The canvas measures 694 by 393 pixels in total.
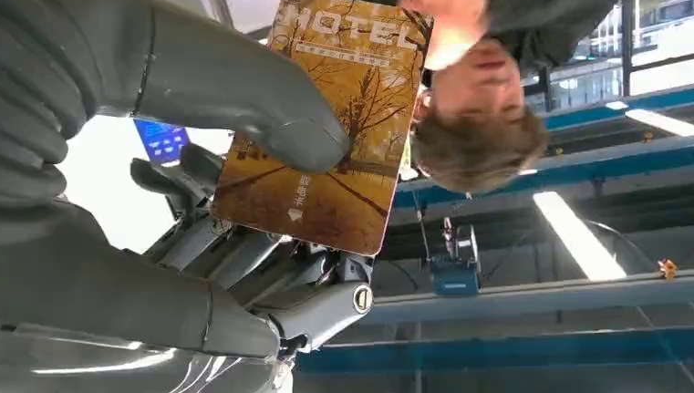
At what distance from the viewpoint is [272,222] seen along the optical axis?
126mm

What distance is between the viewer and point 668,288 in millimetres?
2202

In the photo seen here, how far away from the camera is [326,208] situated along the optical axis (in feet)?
0.412

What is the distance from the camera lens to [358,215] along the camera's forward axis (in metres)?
0.125

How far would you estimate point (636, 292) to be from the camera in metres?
2.248

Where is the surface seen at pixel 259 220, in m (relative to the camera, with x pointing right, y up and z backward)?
(-0.028, -0.008, -0.127)

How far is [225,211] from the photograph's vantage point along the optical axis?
0.421ft

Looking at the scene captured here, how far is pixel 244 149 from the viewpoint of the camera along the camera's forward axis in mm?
129

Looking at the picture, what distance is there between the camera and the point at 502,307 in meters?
2.443

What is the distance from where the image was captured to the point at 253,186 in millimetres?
128
